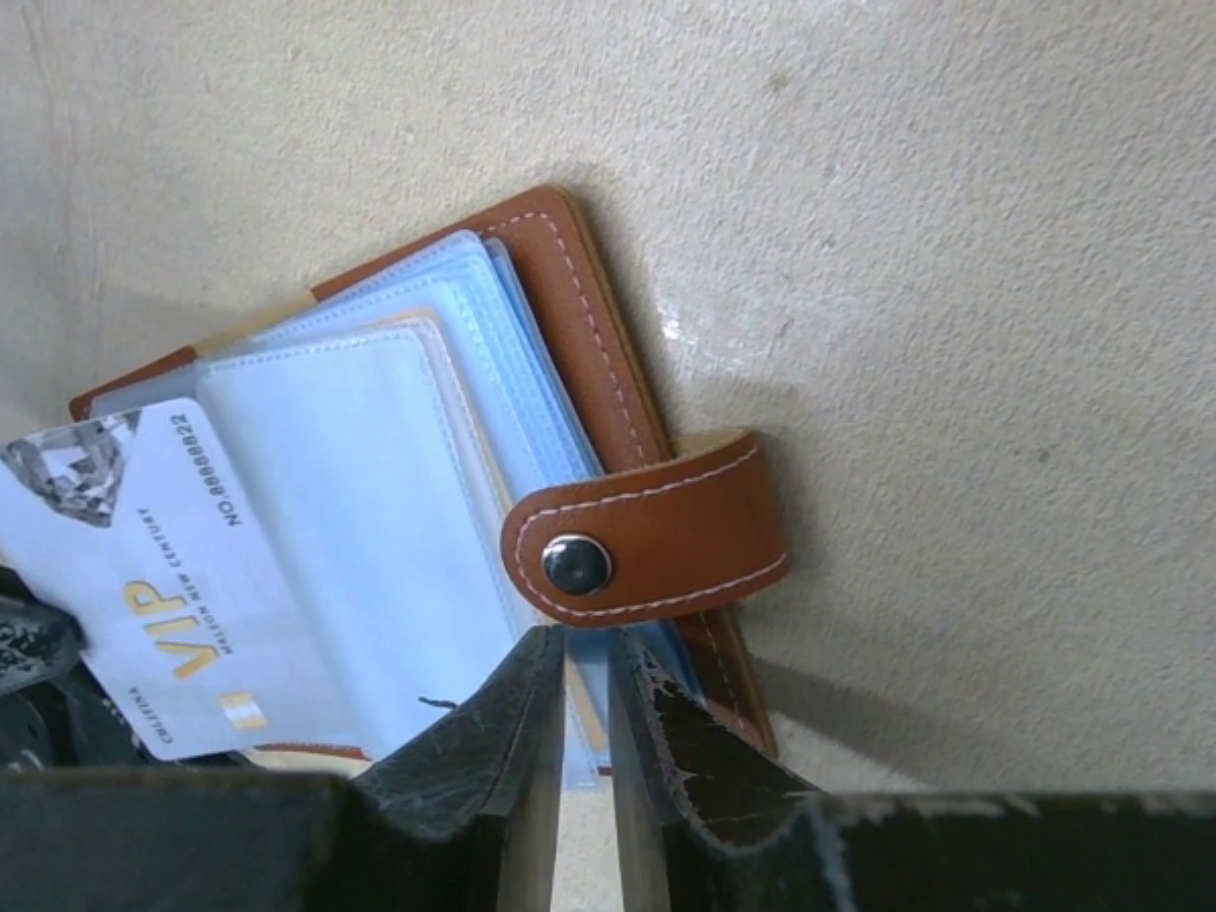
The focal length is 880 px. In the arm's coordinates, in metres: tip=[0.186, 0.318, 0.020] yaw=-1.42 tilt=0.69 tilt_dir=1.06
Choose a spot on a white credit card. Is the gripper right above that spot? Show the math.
White credit card: pixel (108, 502)
Spot straight below the gripper: (592, 648)
Gap right in the picture ≈ -0.093 m
Gap up in the picture ≈ 0.015 m
Picture right, in the arm's axes = (cos(yaw), sin(yaw)) = (cos(-1.42), sin(-1.42)) = (0.150, -0.989)
Picture up, in the arm's axes = (-sin(yaw), cos(yaw)) = (0.989, 0.150)
Move = gap right · picture right + gap up · picture up = -0.093 · (0.150, -0.989) + 0.015 · (0.989, 0.150) = (0.001, 0.094) m
New position = tip + move = (0.186, 0.318) + (0.001, 0.094) = (0.187, 0.412) m
Distance to move = √(0.001² + 0.094²) = 0.094 m
Lined up (within 0.02 m)? 0.094 ≥ 0.02, so no
